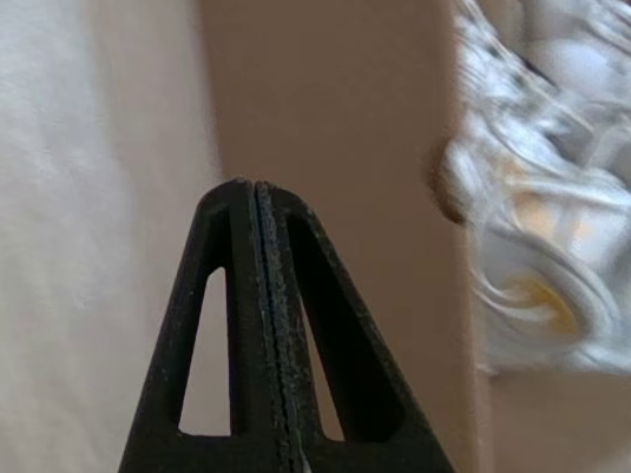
| further back: point x=323, y=47 or point x=523, y=38 | Point x=523, y=38. |
| lens-to-point x=300, y=164 distance | 270 millimetres. |
| Euclidean distance point x=523, y=38 to point x=300, y=164 | 149 millimetres. |
| nearest to cam (point x=2, y=357|point x=559, y=442) | Point x=2, y=357. |
| measured depth of point x=31, y=307 | 262 millimetres. |
